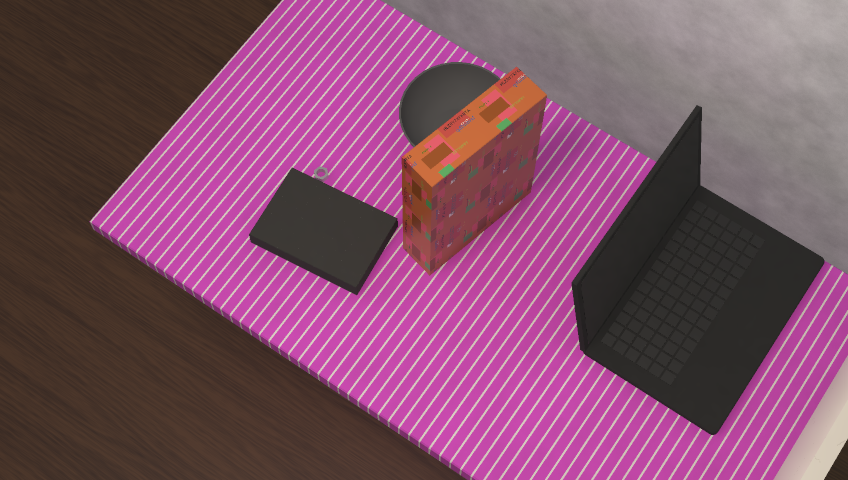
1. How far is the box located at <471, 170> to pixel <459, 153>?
0.05 m
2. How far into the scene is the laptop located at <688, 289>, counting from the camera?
2.00 m
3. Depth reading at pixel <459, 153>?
1.78 m
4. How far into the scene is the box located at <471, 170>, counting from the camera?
1.82 m
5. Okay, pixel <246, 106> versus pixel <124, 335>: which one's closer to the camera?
Pixel <246, 106>
